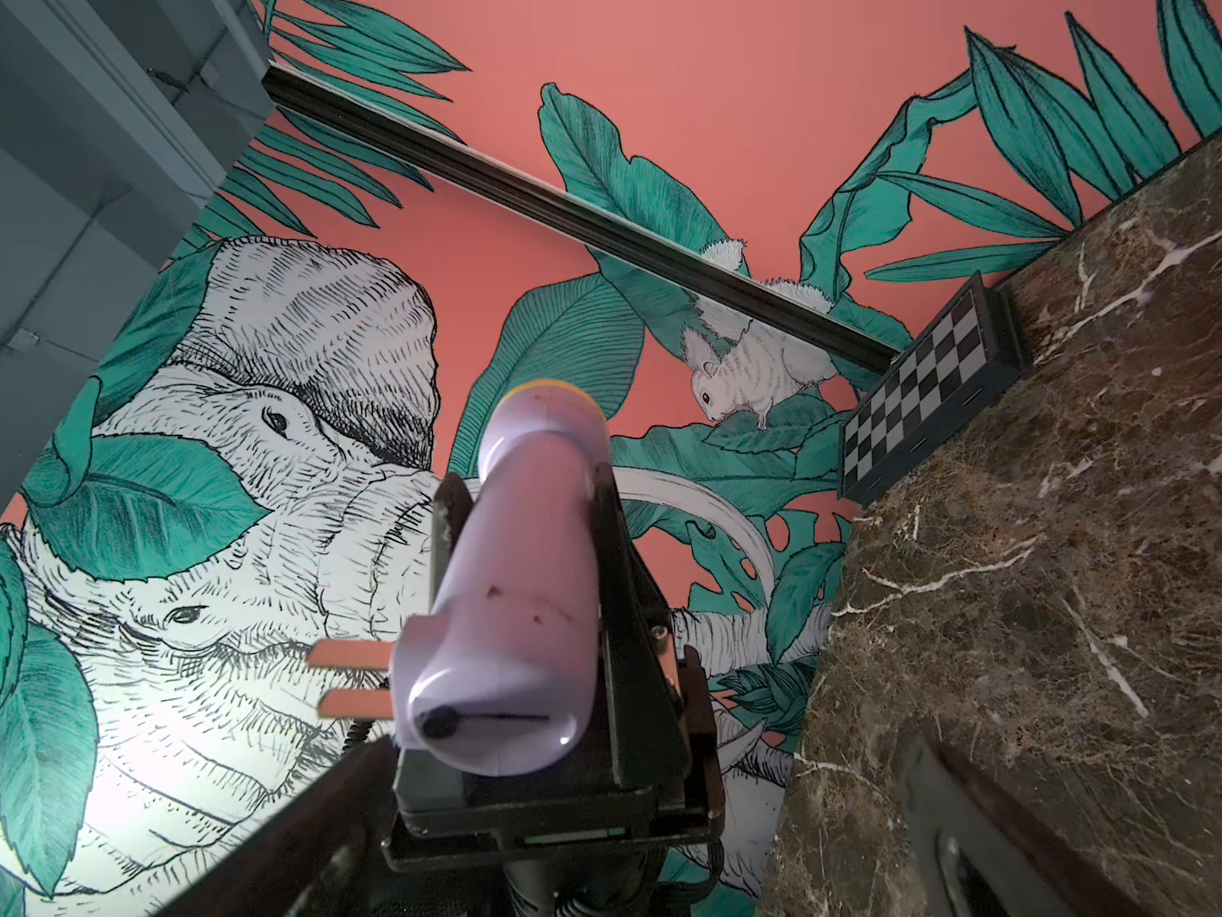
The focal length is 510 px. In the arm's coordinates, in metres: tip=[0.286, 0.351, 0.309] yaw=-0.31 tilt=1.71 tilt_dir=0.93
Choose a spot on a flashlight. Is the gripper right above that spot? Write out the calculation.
Flashlight: pixel (522, 571)
Where the gripper would land: (649, 764)
Gap right in the image ~ 0.016 m, ignoring height (the point only appears left of the landing spot because of the viewpoint)
Gap up in the image ~ 0.017 m
Image right, in the arm's axes = (cos(yaw), sin(yaw)) = (cos(-0.31), sin(-0.31)) = (0.952, -0.305)
Image up, in the arm's axes = (-sin(yaw), cos(yaw)) = (0.305, 0.952)
Move = gap right * image right + gap up * image up = 0.016 * (0.952, -0.305) + 0.017 * (0.305, 0.952) = (0.020, 0.011) m
New position = tip + move = (0.286, 0.351) + (0.020, 0.011) = (0.306, 0.362) m
Length of the move = sqrt(0.020**2 + 0.011**2) = 0.023 m
Lined up (within 0.02 m)? 0.023 >= 0.02, so no
